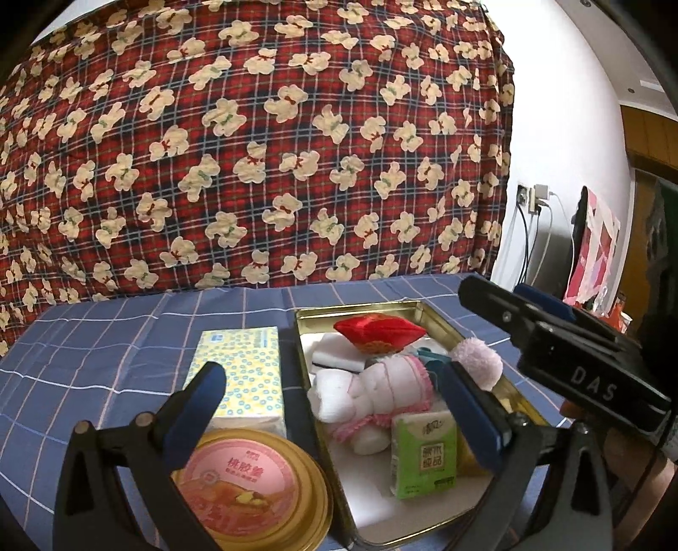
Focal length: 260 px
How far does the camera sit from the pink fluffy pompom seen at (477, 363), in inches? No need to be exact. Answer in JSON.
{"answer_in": 9}
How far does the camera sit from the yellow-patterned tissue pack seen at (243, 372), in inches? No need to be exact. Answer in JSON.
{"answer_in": 9}
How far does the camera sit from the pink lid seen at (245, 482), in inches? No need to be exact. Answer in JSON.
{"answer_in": 5}
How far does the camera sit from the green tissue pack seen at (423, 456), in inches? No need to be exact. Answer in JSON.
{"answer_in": 6}
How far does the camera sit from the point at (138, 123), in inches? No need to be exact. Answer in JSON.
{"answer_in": 11}
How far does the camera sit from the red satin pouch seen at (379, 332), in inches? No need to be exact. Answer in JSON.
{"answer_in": 9}
